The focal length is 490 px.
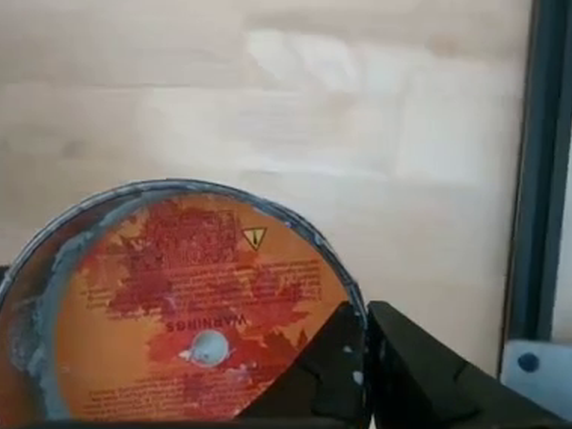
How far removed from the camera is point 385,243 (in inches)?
10.26

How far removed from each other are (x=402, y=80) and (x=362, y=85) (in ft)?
0.070

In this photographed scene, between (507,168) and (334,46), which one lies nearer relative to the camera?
(507,168)

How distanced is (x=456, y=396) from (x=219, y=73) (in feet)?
0.860

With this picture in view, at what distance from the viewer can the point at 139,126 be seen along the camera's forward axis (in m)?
0.306

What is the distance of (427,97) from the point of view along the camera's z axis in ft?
0.847

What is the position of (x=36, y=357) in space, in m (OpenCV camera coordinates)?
(-0.054, 0.031, 0.106)

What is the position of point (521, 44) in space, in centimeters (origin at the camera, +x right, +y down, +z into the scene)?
(12.1, -8.7, 24.7)

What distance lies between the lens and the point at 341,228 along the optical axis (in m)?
0.268

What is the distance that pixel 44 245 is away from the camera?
4.04 inches

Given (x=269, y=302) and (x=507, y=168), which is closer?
(x=269, y=302)

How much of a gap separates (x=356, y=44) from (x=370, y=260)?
0.119 meters

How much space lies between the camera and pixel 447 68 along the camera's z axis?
0.841ft

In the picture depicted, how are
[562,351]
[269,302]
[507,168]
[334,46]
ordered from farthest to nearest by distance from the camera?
1. [334,46]
2. [507,168]
3. [562,351]
4. [269,302]

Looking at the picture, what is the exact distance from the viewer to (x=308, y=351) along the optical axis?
0.078 m

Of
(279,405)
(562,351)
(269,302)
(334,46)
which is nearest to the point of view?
(279,405)

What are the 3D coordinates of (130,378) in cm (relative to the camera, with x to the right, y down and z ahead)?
(-3.3, 3.5, 10.5)

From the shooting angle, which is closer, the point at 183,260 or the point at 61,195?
the point at 183,260

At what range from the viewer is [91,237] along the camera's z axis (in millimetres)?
106

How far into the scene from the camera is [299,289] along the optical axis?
0.104m

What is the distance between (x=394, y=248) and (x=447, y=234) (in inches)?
1.12

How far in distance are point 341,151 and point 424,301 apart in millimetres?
93

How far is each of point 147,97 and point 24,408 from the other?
0.232 metres
